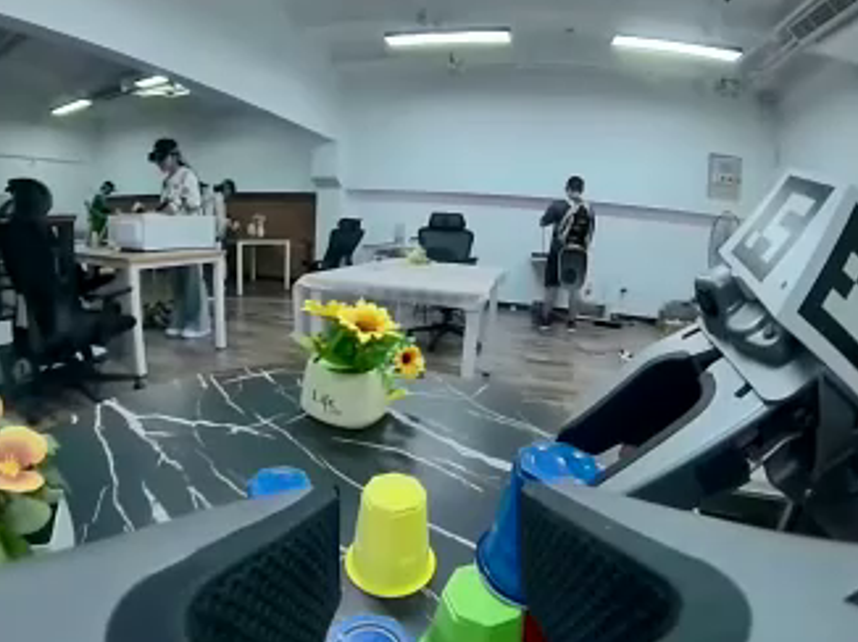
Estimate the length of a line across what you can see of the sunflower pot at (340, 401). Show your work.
Physical size ≈ 11.9 cm
Edges: (304, 389), (387, 403)
Size in pixels = √((387 - 304)² + (403 - 389)²) = 84 px
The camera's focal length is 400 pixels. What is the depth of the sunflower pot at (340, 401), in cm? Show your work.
Distance = focal length · physical size / size in pixels = 400 · 11.9 / 84 = 56.7 cm
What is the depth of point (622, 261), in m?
4.607
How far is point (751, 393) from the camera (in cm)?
14.1
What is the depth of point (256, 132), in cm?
519.2
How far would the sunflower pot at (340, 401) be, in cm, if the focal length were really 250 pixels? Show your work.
Distance = focal length · physical size / size in pixels = 250 · 11.9 / 84 = 35.4 cm
